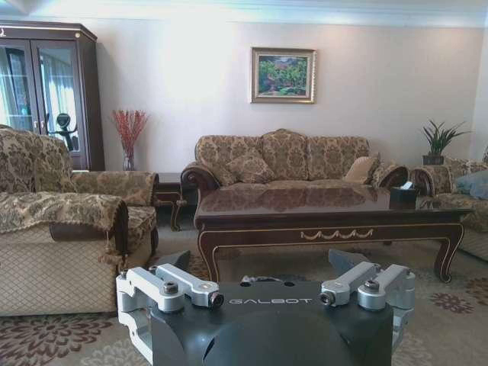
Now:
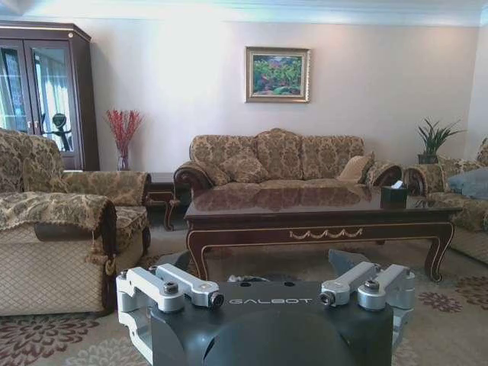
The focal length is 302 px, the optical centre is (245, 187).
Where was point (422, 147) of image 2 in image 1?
[426, 148]
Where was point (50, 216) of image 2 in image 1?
[65, 216]
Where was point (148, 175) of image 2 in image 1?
[156, 175]
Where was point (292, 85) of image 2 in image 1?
[297, 85]
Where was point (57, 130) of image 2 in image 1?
[61, 129]
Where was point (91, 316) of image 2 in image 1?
[103, 317]
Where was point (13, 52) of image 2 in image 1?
[19, 52]
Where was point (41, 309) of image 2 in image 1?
[54, 309]
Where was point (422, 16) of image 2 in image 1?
[428, 17]
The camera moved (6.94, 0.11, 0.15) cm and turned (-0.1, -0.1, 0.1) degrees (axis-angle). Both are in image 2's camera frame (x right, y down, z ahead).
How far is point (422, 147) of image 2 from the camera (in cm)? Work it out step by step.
Match in image 1: (426, 148)
Lens distortion: small
Corrected for the turn = (426, 148) rotated by (0.1, 0.1, -0.1) degrees = (427, 147)
Shift in x = 427 - 422 = 5 px, too small to triangulate
Estimated depth ≈ 396.4 cm
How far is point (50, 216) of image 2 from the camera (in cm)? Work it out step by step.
Match in image 1: (65, 216)
Lens distortion: small
Corrected for the turn = (65, 216) rotated by (0.1, 0.1, -0.1) degrees = (66, 216)
Shift in x = 66 - 50 = 16 px
Pixels from centre = 66 - 245 = -179 px
Depth = (focal length · move right - pixels from centre · move ahead) / shift = (302 · 6.94 - (-179) · 0.15) / 16 = (2095.88 - (-26.85)) / 16 = 2122.73 / 16 = 132.7 cm
